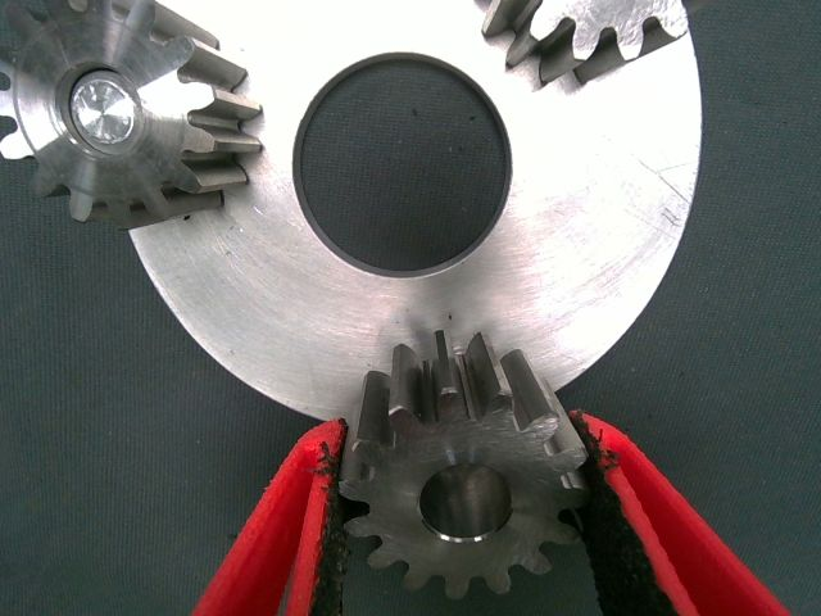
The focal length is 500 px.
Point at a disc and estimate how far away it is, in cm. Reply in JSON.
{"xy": [577, 295], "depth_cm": 12.4}
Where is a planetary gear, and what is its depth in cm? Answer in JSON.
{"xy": [456, 488], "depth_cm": 8.4}
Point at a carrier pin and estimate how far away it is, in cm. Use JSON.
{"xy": [103, 111], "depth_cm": 8.8}
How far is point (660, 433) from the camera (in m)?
0.14
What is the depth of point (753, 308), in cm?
13.1
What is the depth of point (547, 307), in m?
0.12
